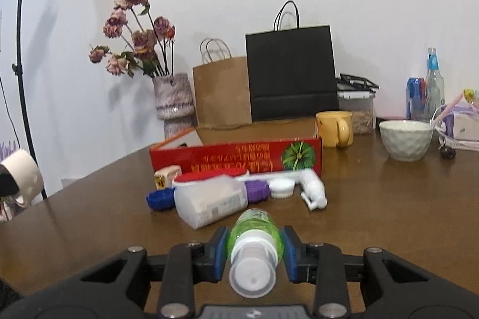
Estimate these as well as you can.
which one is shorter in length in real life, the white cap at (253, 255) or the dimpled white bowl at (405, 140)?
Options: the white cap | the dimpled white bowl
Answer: the white cap
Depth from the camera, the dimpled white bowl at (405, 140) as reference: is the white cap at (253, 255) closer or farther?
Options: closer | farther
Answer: closer
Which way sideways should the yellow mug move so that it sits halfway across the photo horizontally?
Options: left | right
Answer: left
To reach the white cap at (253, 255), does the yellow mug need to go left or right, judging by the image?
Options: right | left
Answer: left
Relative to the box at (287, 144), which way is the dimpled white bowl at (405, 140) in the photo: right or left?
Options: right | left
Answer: right
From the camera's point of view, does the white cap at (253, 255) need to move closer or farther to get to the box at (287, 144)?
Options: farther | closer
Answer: farther
